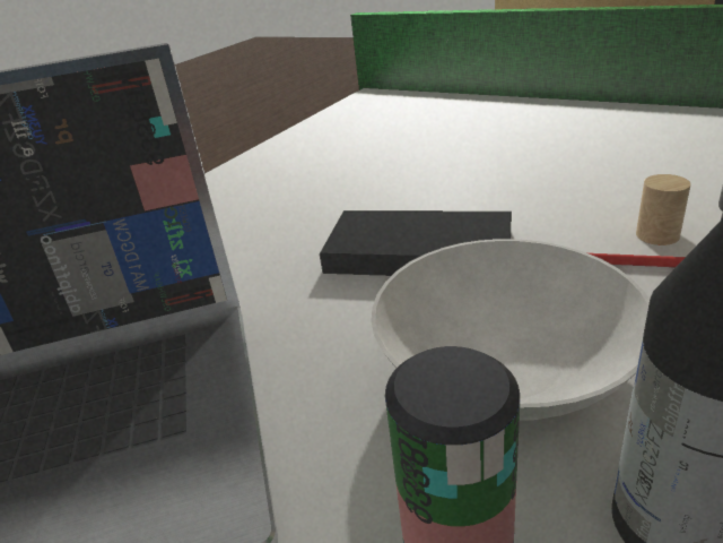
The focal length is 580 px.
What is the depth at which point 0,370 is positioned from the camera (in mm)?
470

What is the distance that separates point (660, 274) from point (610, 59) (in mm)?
489

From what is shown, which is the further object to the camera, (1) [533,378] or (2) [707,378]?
(1) [533,378]

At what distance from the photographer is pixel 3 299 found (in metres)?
0.455

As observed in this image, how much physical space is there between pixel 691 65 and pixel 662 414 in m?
0.734

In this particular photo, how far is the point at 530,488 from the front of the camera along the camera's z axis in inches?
13.25

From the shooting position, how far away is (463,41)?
3.151 ft

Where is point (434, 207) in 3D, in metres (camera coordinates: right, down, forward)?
(0.082, -0.072, 0.653)

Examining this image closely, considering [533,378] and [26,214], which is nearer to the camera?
[533,378]

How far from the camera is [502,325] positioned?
18.03 inches

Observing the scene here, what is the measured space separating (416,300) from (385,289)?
0.035 m

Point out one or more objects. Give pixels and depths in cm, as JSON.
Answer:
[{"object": "box", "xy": [403, 236], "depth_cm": 55.6}, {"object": "cylinder", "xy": [662, 208], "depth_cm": 51.7}, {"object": "bowl", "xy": [520, 317], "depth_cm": 46.1}]

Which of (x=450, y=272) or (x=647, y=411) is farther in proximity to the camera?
(x=450, y=272)

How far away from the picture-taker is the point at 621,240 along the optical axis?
0.551 meters

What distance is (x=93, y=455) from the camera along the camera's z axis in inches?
14.94

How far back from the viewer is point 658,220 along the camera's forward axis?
0.524 metres

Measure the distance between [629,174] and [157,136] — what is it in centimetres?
51.8

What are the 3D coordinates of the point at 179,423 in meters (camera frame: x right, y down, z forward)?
(-0.125, 0.104, 0.395)
